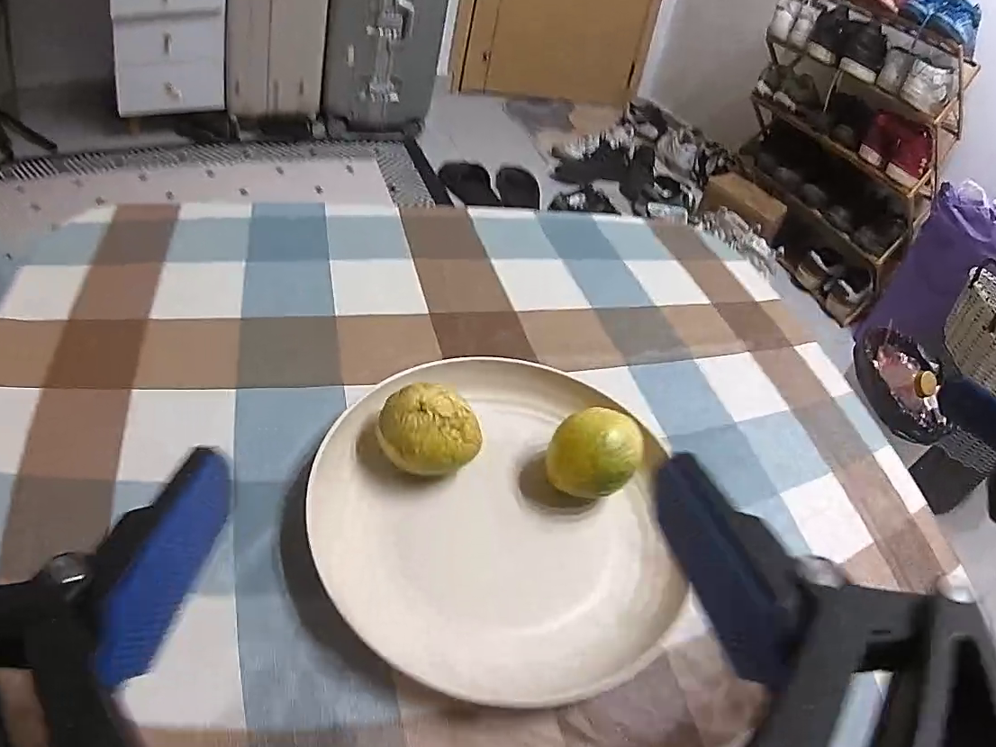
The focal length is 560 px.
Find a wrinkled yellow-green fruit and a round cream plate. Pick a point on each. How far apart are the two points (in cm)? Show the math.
Wrinkled yellow-green fruit: at (429, 431), depth ~ 25.2 cm
Round cream plate: at (489, 585), depth ~ 23.6 cm
Offset in the image plane ~ 7.9 cm
Depth offset = 25.2 - 23.6 = 1.6 cm
Distance = sqrt(offset in the image plane**2 + depth offset**2) = sqrt(7.9**2 + 1.6**2) = 8.1 cm
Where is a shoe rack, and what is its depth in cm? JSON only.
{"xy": [909, 211], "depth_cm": 113.4}
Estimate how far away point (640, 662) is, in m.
0.190
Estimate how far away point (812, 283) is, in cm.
141.6
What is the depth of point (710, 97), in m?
2.112
